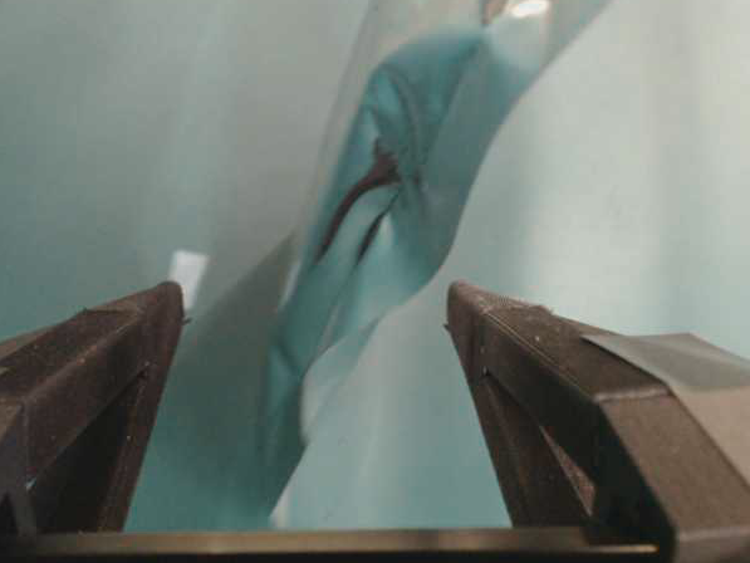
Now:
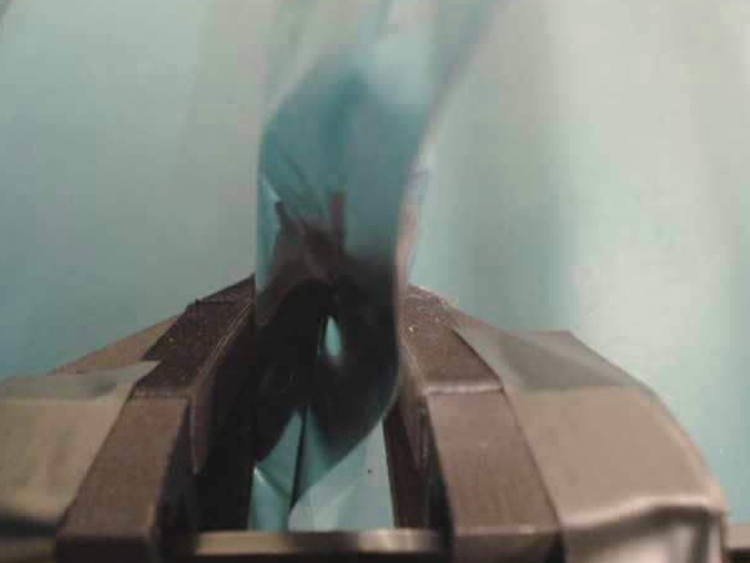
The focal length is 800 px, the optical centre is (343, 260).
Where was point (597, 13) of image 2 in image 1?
[570, 86]
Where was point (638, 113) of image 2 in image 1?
[595, 172]
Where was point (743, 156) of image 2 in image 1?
[675, 218]
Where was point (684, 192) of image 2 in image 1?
[625, 240]
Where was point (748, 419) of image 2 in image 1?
hidden
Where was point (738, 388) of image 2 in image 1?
hidden
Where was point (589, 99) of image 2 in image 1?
[557, 155]
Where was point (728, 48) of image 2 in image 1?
[672, 130]
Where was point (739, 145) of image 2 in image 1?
[673, 208]
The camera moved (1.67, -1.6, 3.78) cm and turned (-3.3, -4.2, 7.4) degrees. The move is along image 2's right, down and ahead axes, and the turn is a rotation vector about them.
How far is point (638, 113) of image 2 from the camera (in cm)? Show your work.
Same point in image 1: (595, 172)
Lens distortion: small
With the camera's turn undone = (595, 172) rotated by (3.3, 4.2, -7.4) degrees = (647, 85)
Shift in y = 85 - 113 = -28 px
Pixels from centre = 85 - 260 = -175 px
Depth = (focal length · move down - pixels from centre · move ahead) / shift = (800 · (-1.6) - (-175) · 3.78) / (-28) = (-1280 - (-661.5)) / (-28) = -618.5 / (-28) = 22.1 cm
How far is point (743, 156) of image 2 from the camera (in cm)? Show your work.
Same point in image 1: (675, 218)
Lens distortion: small
With the camera's turn undone = (675, 218) rotated by (3.3, 4.2, -7.4) degrees = (737, 121)
Shift in y = 121 - 156 = -35 px
Pixels from centre = 121 - 260 = -139 px
Depth = (focal length · move down - pixels from centre · move ahead) / shift = (800 · (-1.6) - (-139) · 3.78) / (-35) = (-1280 - (-525.42)) / (-35) = -754.58 / (-35) = 21.6 cm
